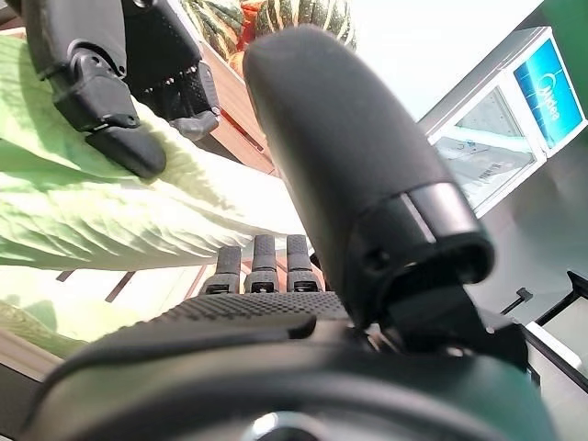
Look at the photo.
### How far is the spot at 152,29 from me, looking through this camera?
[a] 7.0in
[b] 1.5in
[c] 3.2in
[a]

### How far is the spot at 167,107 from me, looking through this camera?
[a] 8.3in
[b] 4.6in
[a]

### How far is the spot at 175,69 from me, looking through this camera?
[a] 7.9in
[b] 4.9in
[a]

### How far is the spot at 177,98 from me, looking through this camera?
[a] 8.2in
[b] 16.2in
[a]

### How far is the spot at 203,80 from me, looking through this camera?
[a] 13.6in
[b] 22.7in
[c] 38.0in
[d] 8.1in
[d]

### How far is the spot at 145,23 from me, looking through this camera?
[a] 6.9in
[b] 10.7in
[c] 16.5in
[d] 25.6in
[a]

